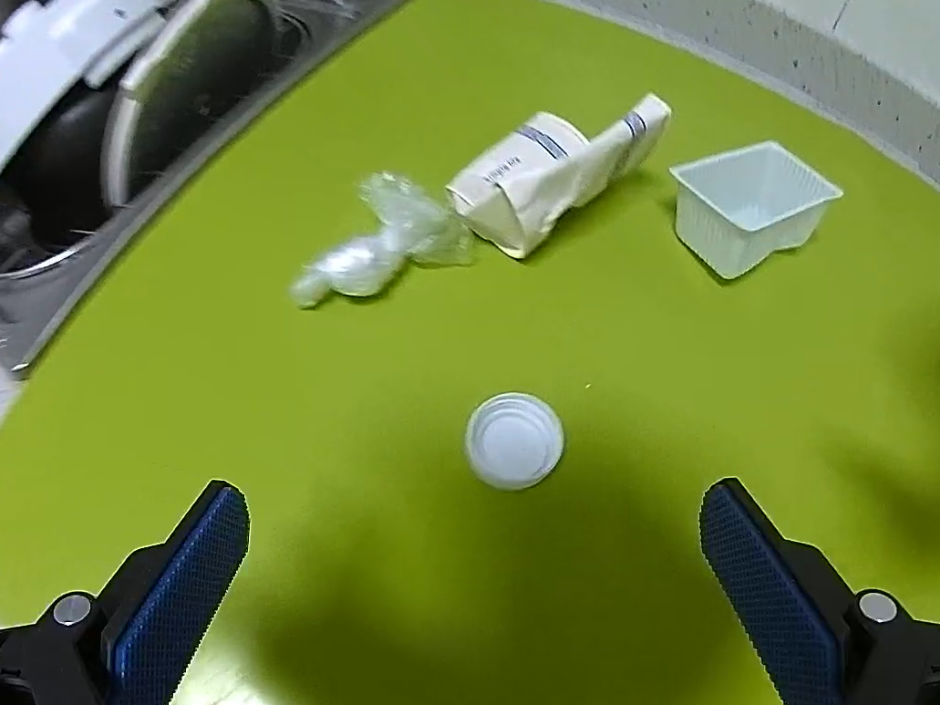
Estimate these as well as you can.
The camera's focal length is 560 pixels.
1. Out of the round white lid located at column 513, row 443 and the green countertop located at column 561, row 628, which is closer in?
That's the green countertop.
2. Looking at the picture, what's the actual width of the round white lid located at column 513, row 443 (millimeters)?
Close to 36 millimeters.
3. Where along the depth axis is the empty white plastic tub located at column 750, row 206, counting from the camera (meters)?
Looks like 0.270 meters.
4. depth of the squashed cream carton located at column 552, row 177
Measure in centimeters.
The depth is 20.2 centimeters.
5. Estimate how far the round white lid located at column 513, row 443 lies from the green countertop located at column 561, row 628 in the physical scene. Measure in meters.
About 0.066 meters apart.
